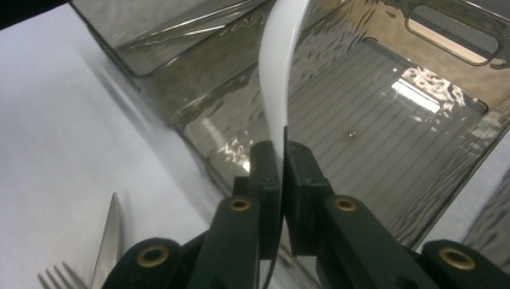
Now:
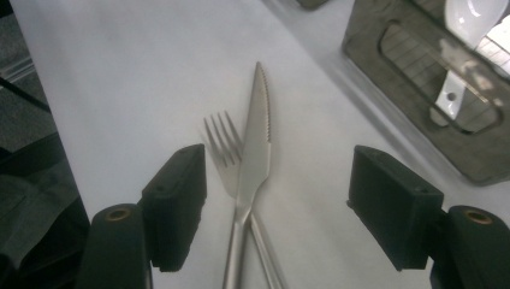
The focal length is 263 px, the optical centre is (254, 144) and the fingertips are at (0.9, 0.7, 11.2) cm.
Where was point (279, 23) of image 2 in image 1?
[145, 144]
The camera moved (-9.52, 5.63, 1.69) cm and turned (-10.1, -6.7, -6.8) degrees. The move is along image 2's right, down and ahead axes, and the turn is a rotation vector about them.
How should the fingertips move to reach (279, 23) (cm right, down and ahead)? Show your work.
Same point in image 1: (145, 144)
Lens distortion: small
Without the rotation = (145, 144) rotated by (10.1, 6.7, 6.8) degrees = (181, 87)
Disparity in x = 181 - 279 = -98 px
Pixels from centre = 181 - 254 = -73 px
Depth = (focal length * move right - pixels from centre * move ahead) / disparity = (263 * (-9.52) - (-73) * 1.69) / (-98) = (-2503.76 - (-123.37)) / (-98) = -2380.39 / (-98) = 24.3 cm
Right of the camera = (x - centre x) * depth / focal length = (279 - 254) * 24.3 / 263 = 2.3 cm
Down from the camera = (y - centre y) * depth / focal length = (23 - 144) * 24.3 / 263 = -11.2 cm
Offset = (right, down, depth) - fingertips = (2.3, -11.2, 24.3) - (0.9, 0.7, 11.2) = (1.4, -11.9, 13.1) cm
If I closed now, would that point be between the fingertips? no
